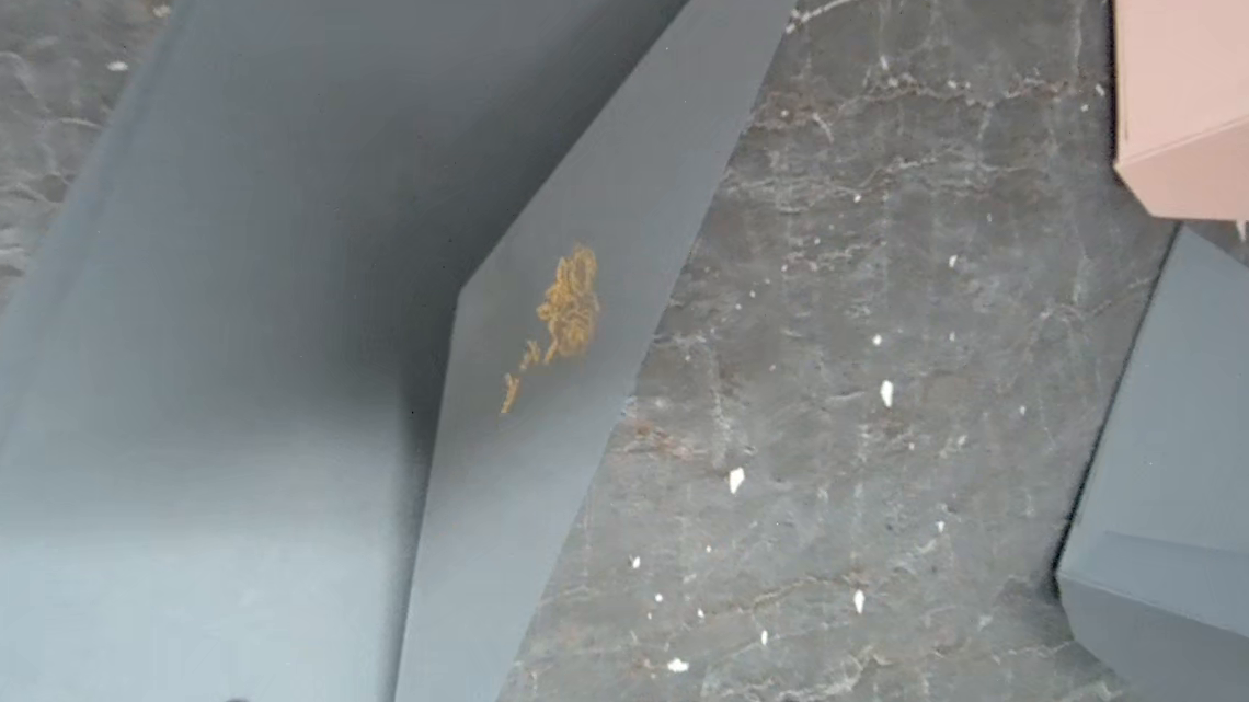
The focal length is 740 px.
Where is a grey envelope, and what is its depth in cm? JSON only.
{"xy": [261, 285], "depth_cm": 13.9}
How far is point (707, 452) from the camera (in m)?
0.183
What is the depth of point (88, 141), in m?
0.129
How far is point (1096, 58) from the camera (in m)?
0.209
